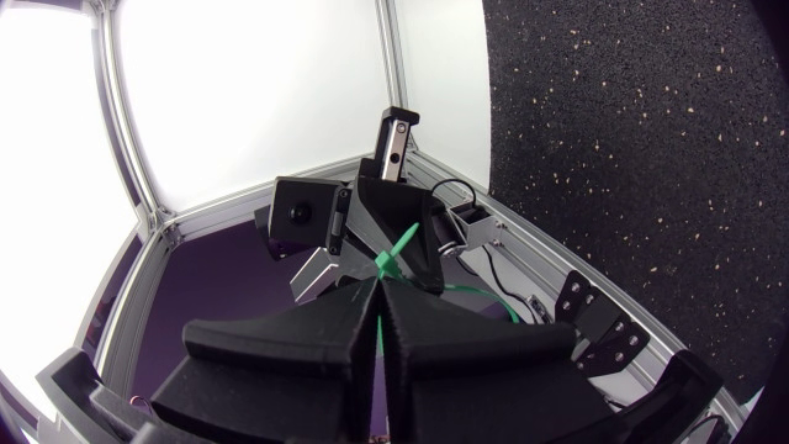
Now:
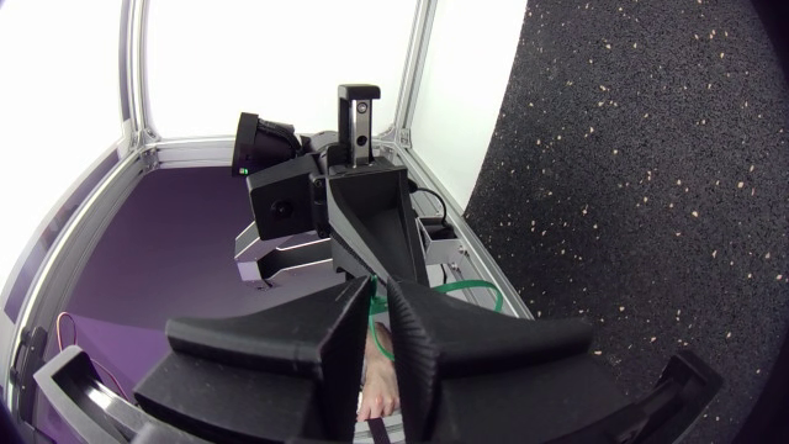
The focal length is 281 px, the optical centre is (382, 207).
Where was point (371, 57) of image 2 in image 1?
[353, 77]
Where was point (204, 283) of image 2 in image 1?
hidden
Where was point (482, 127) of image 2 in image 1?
[479, 106]
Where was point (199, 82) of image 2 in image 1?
[198, 149]
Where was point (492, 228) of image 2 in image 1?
[520, 195]
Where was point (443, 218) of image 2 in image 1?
[472, 202]
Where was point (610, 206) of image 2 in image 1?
[617, 133]
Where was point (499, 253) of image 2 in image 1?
[534, 215]
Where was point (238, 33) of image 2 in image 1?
[221, 93]
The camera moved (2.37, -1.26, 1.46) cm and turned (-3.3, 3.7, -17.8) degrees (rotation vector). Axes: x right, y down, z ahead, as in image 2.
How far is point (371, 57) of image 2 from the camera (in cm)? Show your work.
Same point in image 1: (353, 77)
Lens distortion: too large to triangulate
Depth by eye ≈ 65.3 cm
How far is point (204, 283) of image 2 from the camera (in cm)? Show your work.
Same point in image 1: hidden, so can't triangulate
Depth by eye ≈ 122.5 cm
